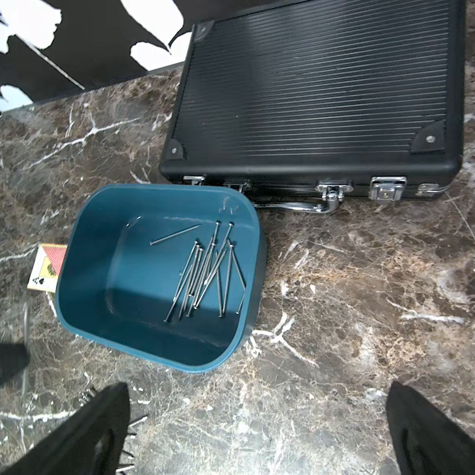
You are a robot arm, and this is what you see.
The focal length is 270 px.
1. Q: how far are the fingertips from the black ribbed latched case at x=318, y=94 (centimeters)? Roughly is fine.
The gap is 26 centimeters.
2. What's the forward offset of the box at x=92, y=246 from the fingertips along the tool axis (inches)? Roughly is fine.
The box at x=92, y=246: 10 inches.
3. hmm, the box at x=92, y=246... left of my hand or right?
Hmm, left.
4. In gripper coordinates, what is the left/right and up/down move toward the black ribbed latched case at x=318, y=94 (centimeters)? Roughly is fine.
It's 6 centimeters to the right and 9 centimeters up.
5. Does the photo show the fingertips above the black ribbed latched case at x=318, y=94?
No.
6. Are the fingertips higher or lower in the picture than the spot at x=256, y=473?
In the picture, the fingertips appear higher than the spot at x=256, y=473.
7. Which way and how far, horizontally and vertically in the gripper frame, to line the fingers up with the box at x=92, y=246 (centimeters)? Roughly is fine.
In the tool frame, pointing the fingers straight at the box at x=92, y=246 calls for a shift of 21 centimeters to the left and 7 centimeters down.
